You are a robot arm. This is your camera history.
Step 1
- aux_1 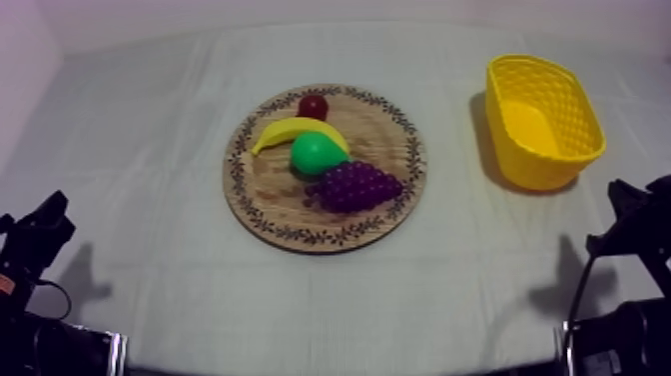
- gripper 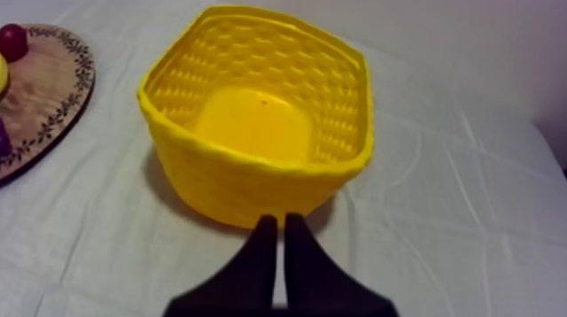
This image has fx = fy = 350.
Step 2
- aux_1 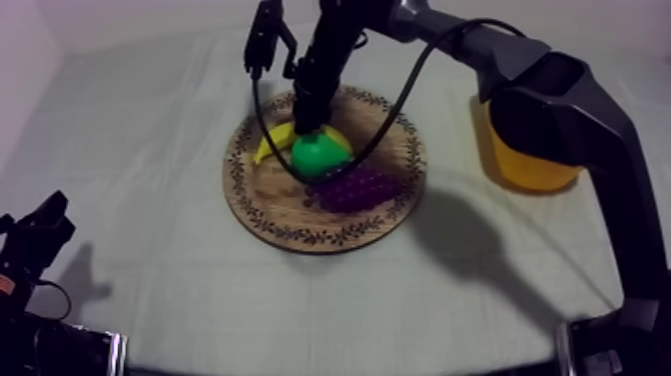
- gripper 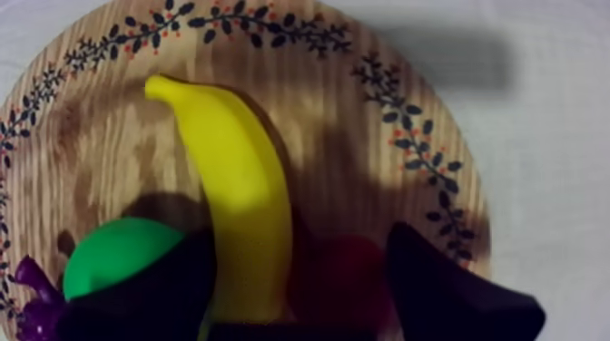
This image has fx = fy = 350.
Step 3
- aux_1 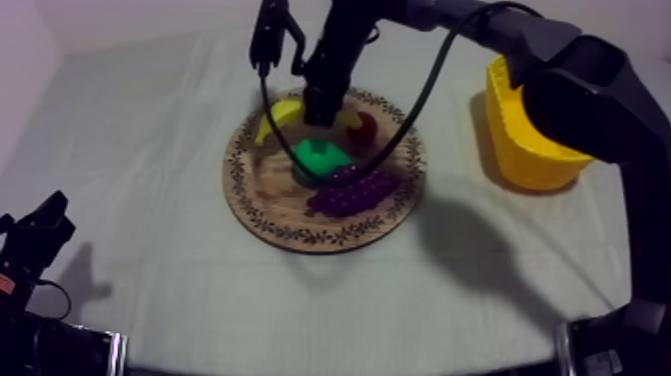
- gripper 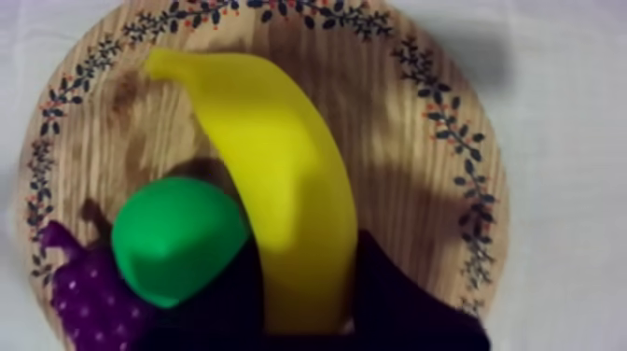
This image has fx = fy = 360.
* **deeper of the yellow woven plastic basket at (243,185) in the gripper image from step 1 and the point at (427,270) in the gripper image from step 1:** the point at (427,270) in the gripper image from step 1
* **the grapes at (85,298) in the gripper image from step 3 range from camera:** 14.5 cm
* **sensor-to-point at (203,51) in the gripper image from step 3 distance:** 17.9 cm
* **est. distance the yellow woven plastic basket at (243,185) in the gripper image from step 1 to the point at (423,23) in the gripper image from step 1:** 51.8 cm
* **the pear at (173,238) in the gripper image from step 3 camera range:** 13.7 cm
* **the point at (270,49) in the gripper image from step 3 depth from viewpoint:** 18.1 cm
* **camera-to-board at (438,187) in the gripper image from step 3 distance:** 18.9 cm
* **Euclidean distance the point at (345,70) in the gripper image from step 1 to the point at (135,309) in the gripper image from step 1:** 30.8 cm
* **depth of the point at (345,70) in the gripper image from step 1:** 36.3 cm
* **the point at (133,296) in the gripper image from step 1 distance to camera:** 22.8 cm
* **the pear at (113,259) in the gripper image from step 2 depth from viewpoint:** 11.5 cm
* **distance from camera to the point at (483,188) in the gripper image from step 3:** 18.7 cm
